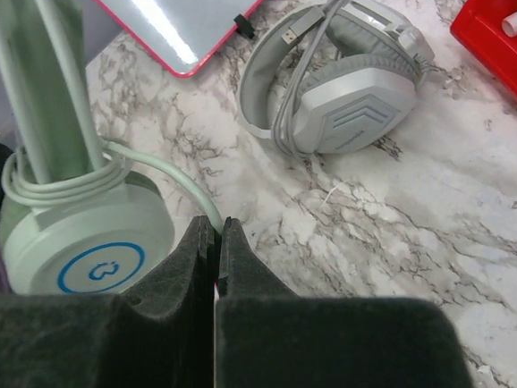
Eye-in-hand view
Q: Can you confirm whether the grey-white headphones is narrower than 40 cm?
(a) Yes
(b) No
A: (a)
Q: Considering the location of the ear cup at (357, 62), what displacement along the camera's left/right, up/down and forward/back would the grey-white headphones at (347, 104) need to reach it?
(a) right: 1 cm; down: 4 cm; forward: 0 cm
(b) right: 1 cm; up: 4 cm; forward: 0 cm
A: (b)
